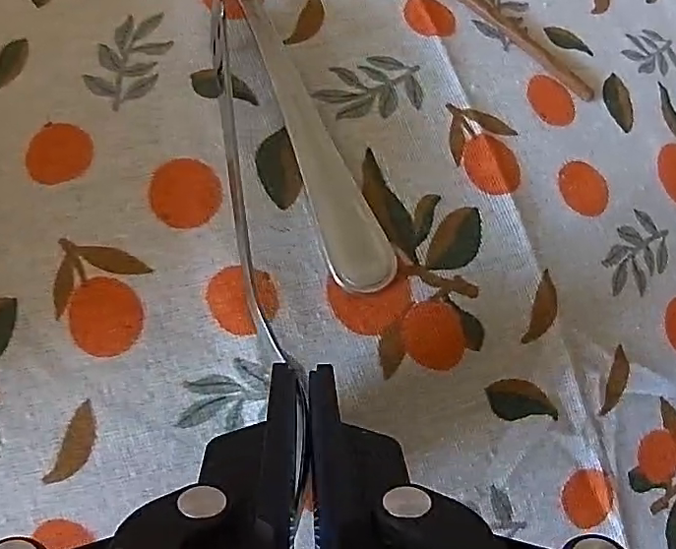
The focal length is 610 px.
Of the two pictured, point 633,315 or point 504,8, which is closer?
point 633,315

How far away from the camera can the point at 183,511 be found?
7.8 cm

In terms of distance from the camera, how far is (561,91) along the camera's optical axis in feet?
0.680

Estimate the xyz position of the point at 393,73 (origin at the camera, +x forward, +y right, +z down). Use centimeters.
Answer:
(19.2, 1.9, -6.6)

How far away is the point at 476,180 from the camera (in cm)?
18.8

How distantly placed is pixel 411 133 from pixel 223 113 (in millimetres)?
59

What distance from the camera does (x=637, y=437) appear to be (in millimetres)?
177

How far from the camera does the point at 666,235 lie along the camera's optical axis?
7.90 inches

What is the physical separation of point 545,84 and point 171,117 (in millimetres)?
134

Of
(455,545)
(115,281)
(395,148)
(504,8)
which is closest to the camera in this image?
(455,545)

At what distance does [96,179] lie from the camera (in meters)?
0.161

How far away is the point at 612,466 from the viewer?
0.564ft

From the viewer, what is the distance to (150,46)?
17.6 centimetres

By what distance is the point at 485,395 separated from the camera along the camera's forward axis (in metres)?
0.169

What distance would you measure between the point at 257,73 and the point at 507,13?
10.4 centimetres

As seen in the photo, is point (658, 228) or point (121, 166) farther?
point (658, 228)

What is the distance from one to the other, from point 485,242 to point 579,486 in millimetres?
82

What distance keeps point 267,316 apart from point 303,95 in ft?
0.231

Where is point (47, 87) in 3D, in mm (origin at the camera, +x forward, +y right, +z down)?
(165, -89, -57)

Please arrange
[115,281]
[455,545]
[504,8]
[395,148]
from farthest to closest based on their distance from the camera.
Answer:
[504,8] > [395,148] > [115,281] > [455,545]

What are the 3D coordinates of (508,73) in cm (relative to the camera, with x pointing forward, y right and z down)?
(20.4, 6.2, -7.1)

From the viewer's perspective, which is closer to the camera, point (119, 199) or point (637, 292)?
point (119, 199)

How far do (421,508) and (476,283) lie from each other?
0.348ft
